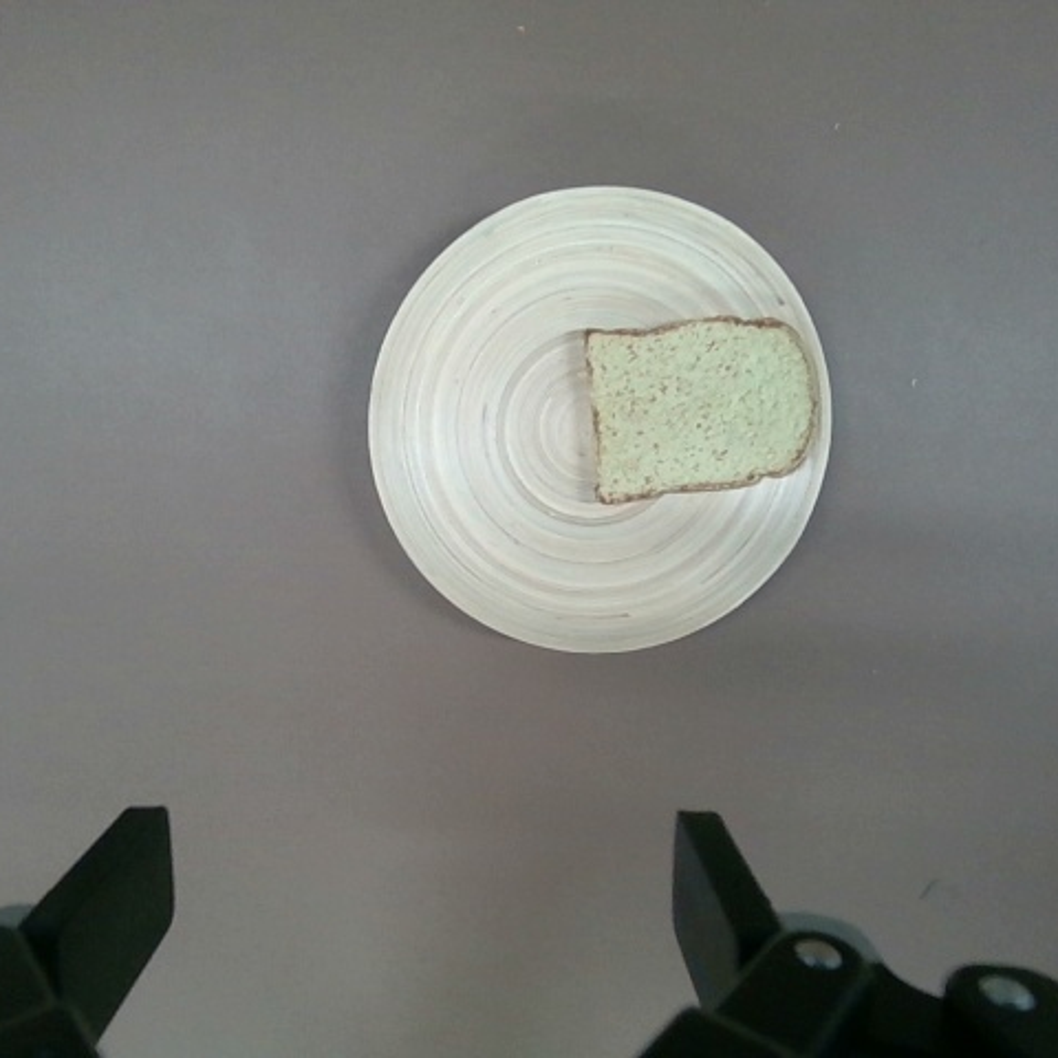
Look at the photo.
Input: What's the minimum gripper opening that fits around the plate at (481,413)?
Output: 30.0 centimetres
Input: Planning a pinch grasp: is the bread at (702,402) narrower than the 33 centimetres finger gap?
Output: yes
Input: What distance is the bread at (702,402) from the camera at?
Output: 55.3 centimetres
